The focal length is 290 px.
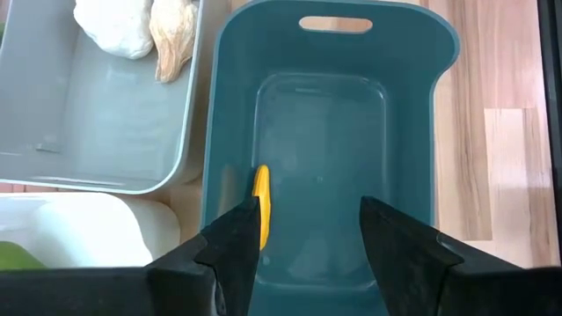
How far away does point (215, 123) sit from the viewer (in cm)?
16.8

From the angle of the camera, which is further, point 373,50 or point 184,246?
point 373,50

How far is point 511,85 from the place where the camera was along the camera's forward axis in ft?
0.791

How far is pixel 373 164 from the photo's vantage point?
231mm

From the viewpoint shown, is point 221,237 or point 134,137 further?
point 134,137

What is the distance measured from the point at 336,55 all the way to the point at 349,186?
10.2 cm

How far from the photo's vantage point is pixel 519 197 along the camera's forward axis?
0.229 metres

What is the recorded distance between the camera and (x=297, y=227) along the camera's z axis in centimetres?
22.7

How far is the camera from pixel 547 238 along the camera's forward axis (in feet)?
0.738

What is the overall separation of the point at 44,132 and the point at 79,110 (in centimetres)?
3.1

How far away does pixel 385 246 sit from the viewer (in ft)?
0.273

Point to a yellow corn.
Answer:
[262,204]

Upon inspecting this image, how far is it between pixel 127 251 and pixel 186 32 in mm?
174

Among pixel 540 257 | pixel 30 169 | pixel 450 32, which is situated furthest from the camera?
pixel 540 257

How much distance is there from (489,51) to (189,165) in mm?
267

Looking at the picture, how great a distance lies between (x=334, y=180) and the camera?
231mm

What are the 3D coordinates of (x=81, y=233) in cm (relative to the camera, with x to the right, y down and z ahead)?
(-15.8, 6.0, 22.4)

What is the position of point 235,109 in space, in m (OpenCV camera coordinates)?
(-0.032, -0.034, 0.202)
